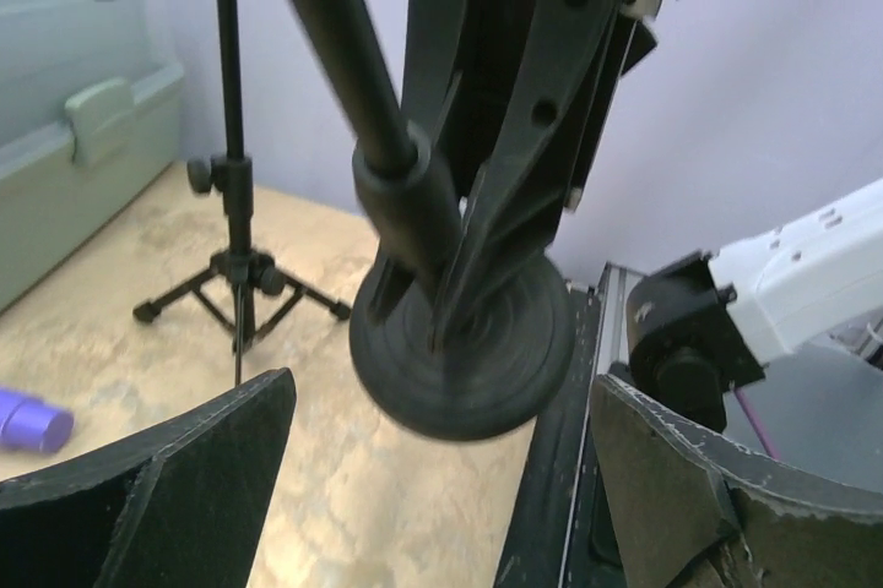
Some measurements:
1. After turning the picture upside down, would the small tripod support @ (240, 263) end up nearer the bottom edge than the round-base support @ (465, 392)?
yes
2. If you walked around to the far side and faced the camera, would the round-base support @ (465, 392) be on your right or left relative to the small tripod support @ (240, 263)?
left
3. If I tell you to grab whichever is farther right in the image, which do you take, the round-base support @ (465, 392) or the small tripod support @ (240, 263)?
the round-base support
